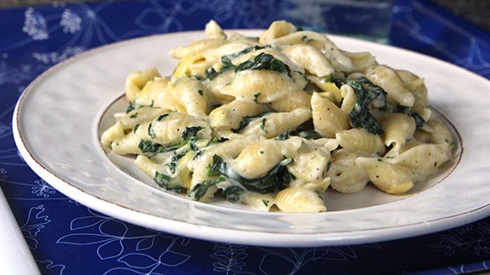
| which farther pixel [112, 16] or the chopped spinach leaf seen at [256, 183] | Pixel [112, 16]. |
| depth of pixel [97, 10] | 832 millimetres. |
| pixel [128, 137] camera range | 596 millimetres. |
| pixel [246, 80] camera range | 593 millimetres. |
